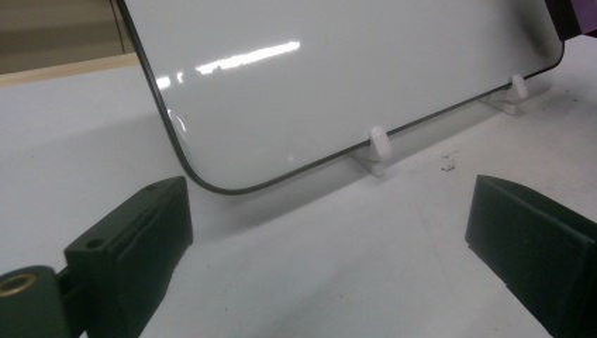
Quick one: pixel column 455, row 223 nearer the lens than pixel column 89, row 152?
Answer:
yes
Along the viewing direction, how far away is pixel column 16, row 17? A rough figure will do.
Answer:
around 101 centimeters
Compute the depth of pixel column 86, row 75 in camera coordinates. A rough figure will do.
Answer:
around 32 centimeters
Tell me the distance from the camera to pixel column 10, row 173. A rough figure will do.
Answer:
around 22 centimeters
What's the distance to pixel column 483, row 164 from the camera position? A rough figure will do.
Answer:
around 24 centimeters
